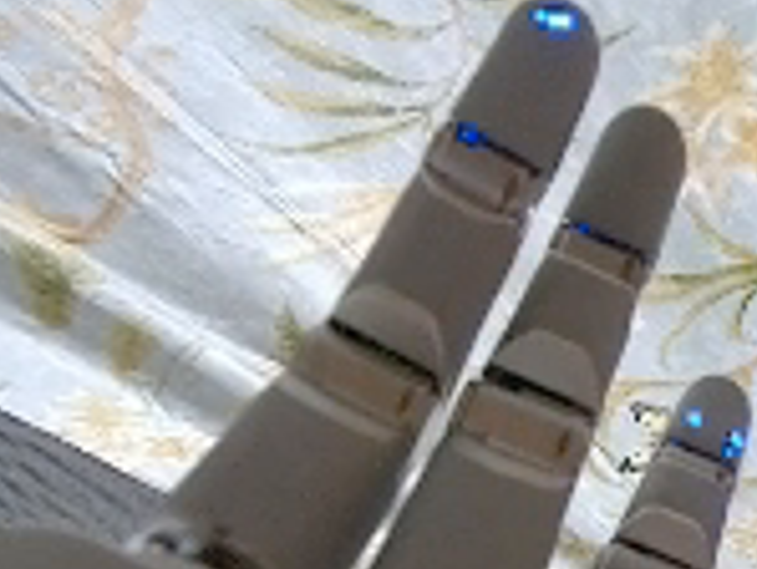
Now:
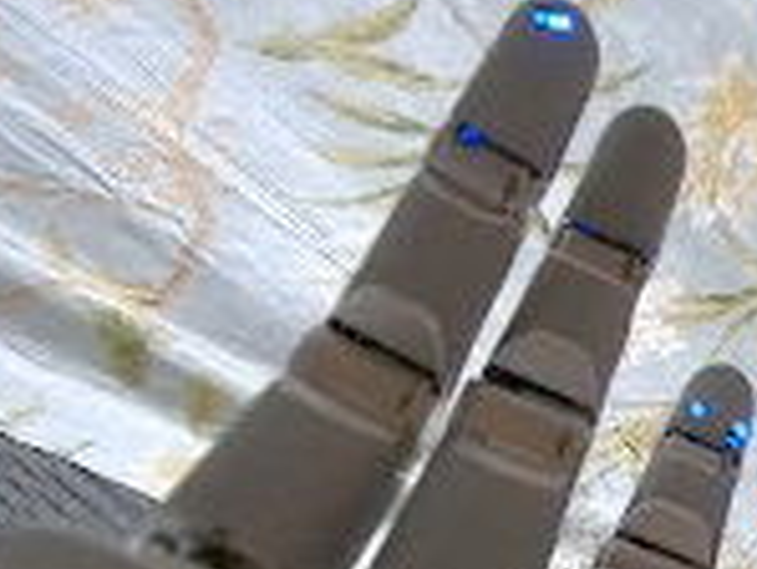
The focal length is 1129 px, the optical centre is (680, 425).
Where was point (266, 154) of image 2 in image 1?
[209, 90]
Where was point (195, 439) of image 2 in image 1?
[121, 387]
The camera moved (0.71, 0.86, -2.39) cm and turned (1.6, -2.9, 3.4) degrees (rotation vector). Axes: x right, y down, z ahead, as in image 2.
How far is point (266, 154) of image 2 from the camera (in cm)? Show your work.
Same point in image 1: (209, 90)
Lens distortion: small, but non-square pixels can throw off triangulation
Depth ≈ 53.4 cm
